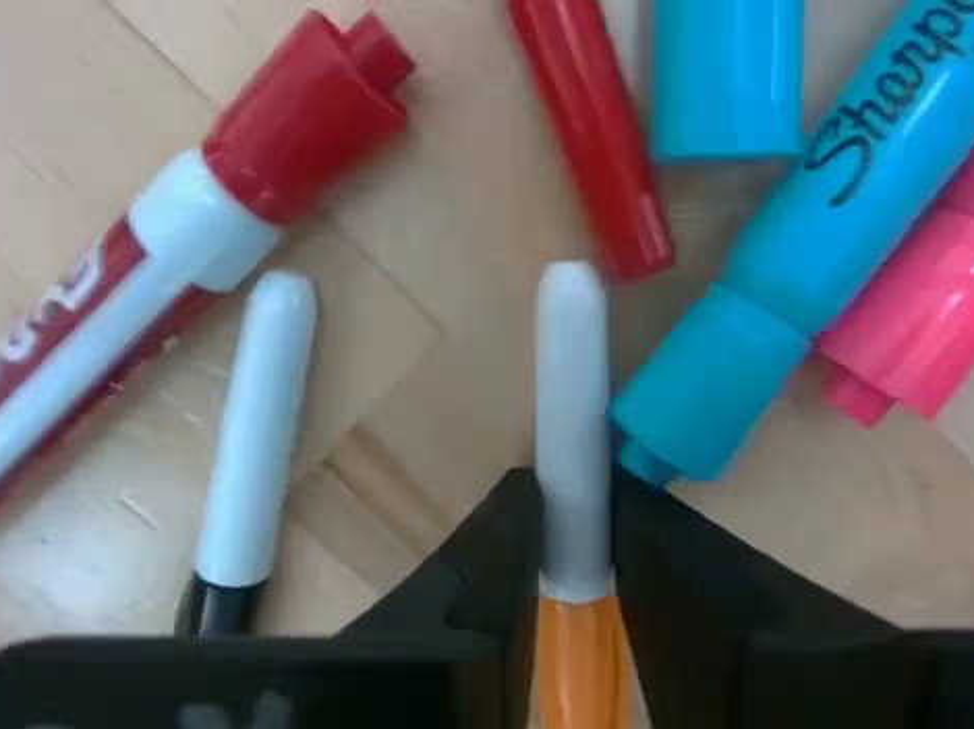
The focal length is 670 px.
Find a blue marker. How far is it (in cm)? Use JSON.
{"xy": [958, 54], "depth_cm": 7.3}
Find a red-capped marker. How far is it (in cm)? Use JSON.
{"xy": [622, 195], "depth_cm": 8.7}
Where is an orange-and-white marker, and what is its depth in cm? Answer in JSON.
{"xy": [581, 630], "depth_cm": 10.1}
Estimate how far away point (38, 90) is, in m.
0.099
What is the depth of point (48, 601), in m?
0.123
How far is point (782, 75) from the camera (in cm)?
7.5
